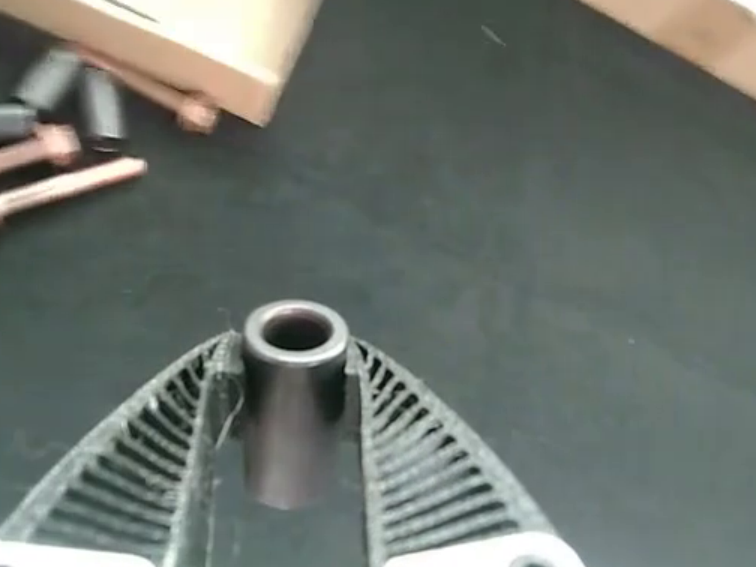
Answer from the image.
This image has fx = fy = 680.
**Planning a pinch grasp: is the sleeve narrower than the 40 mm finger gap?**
Yes

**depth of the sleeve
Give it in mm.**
121

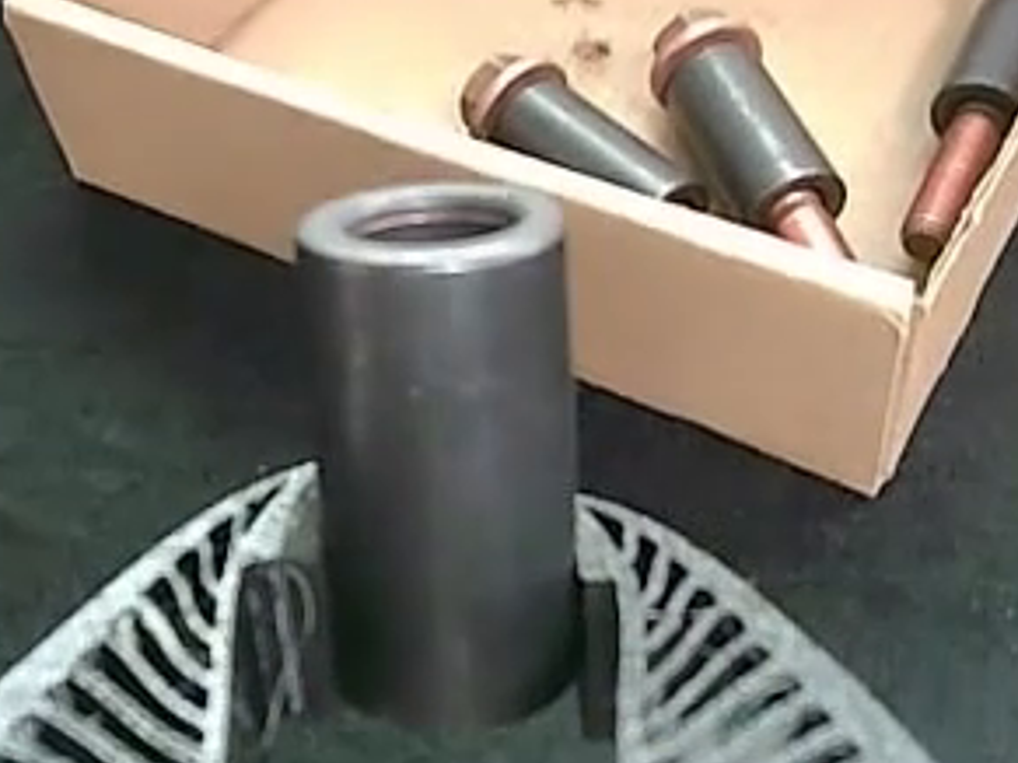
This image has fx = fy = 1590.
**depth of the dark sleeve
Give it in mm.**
112

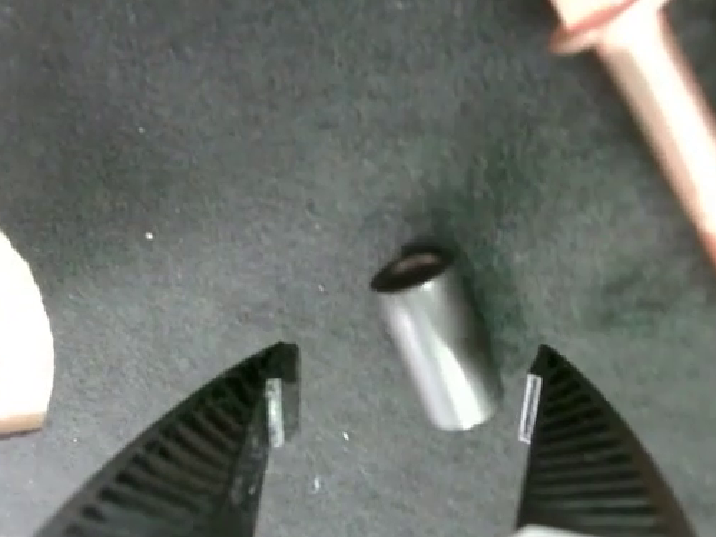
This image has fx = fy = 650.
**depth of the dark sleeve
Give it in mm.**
154

